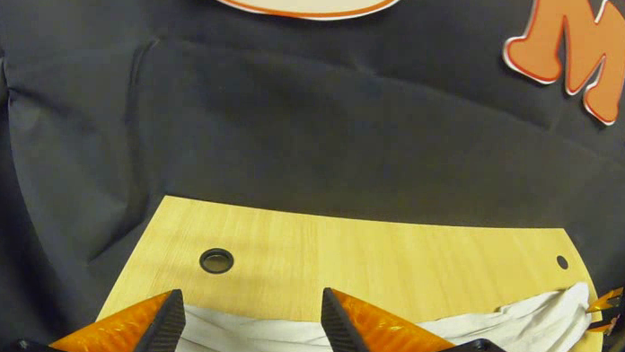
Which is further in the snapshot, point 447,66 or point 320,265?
point 320,265

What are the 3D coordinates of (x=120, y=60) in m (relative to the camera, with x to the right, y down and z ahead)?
(-0.273, -0.200, 0.323)

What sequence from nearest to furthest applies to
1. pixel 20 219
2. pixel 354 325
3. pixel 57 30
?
pixel 354 325 < pixel 57 30 < pixel 20 219

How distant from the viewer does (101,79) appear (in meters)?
0.32

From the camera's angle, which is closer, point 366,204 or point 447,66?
point 447,66

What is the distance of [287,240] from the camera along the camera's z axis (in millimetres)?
523

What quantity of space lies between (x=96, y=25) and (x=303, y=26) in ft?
0.98

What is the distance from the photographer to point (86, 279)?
1.308ft

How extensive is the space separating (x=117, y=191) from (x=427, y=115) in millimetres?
523

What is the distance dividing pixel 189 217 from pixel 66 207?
244mm

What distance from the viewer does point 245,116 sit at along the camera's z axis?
0.41 m

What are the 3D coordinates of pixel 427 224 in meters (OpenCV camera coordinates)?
(0.260, 0.117, 0.595)

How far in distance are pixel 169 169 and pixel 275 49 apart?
32.5cm

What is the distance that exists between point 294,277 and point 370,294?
13.5 centimetres

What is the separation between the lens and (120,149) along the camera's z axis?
0.39 metres

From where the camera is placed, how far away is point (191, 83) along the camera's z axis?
0.37m

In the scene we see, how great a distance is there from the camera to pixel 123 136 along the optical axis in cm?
38.8

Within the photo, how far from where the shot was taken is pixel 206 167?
495 millimetres

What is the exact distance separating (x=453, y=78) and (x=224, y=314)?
0.49 metres

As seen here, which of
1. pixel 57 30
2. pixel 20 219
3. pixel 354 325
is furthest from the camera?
pixel 20 219

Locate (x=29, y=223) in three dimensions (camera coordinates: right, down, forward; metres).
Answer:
(-0.474, 0.096, 0.303)

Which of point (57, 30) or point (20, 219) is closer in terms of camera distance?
point (57, 30)

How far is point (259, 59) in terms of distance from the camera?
0.35 m
